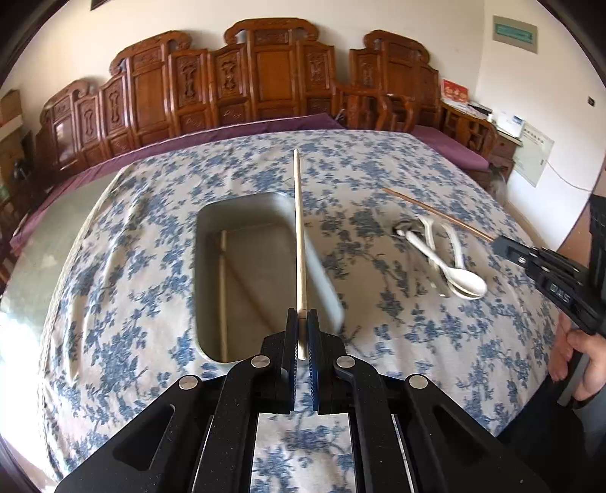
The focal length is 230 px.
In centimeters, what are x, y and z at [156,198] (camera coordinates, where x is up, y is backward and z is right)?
(12.2, -39.5, -29.6)

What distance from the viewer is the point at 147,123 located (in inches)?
36.48

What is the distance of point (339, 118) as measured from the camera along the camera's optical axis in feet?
3.467

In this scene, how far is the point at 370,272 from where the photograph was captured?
0.282m

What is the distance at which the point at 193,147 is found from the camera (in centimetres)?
56.7

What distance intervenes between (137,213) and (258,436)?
0.419m

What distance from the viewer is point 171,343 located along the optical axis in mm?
211

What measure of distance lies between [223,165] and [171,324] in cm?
38.0

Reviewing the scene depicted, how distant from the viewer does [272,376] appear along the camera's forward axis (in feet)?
0.251

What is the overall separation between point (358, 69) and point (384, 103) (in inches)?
25.45

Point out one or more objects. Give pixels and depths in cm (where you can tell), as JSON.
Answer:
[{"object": "blue floral cloth", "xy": [417, 341], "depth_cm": 21.9}, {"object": "spoons", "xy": [466, 281], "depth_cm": 24.9}, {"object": "pale chopstick", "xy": [298, 228]}, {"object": "brown chopstick", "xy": [436, 212], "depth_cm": 37.5}, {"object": "grey metal tray", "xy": [326, 284], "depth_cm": 21.1}]

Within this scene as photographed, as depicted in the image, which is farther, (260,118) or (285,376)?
(260,118)

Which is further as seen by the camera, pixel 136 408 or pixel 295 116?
pixel 295 116

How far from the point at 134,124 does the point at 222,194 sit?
115.5 cm

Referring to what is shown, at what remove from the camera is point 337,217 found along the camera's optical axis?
0.353 m

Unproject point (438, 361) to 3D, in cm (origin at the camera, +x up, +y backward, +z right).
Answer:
(-11.1, -20.2, 14.6)

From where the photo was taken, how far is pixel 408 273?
0.282 m

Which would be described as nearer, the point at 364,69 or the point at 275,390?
the point at 275,390
